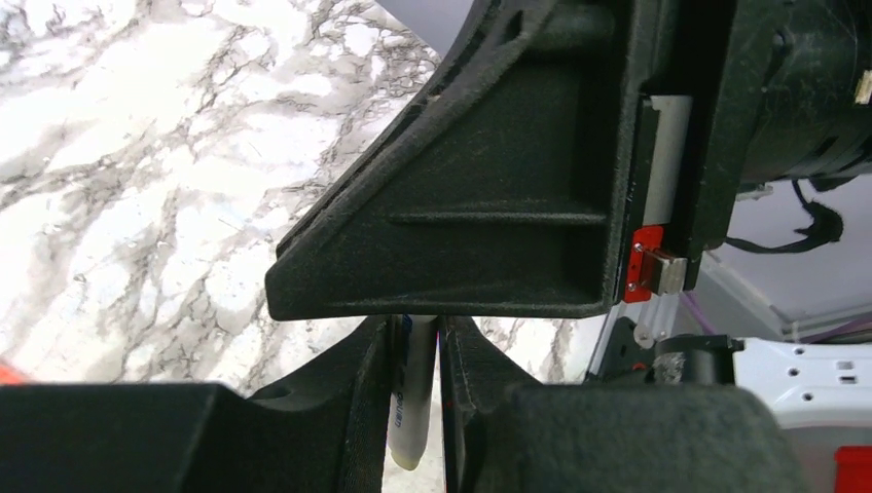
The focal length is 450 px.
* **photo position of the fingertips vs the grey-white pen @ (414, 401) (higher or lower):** higher
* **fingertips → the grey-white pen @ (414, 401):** 3.4 cm
